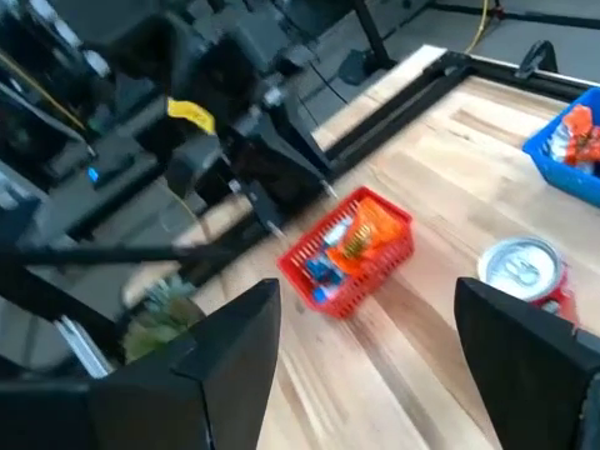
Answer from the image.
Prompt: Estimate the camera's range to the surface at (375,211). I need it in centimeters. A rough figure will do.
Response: approximately 49cm

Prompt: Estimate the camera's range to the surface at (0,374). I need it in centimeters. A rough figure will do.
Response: approximately 242cm

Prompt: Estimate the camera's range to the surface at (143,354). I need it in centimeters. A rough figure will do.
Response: approximately 50cm

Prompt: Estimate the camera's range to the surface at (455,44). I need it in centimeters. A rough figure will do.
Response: approximately 244cm

